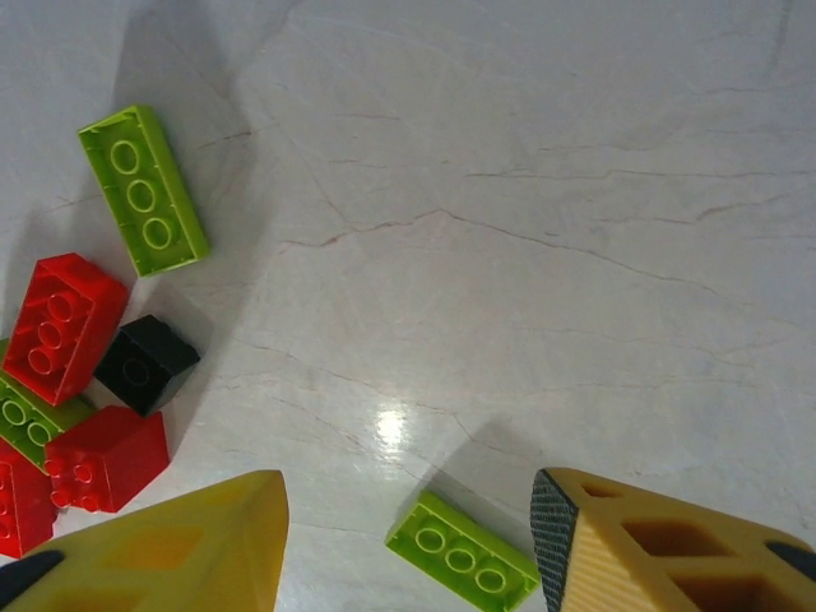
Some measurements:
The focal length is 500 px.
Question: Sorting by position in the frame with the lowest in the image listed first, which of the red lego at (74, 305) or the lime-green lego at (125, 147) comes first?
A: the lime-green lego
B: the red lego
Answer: B

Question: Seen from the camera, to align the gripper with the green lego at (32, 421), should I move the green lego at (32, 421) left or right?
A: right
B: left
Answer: A

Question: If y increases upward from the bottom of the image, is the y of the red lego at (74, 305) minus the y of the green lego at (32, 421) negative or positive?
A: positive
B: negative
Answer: A

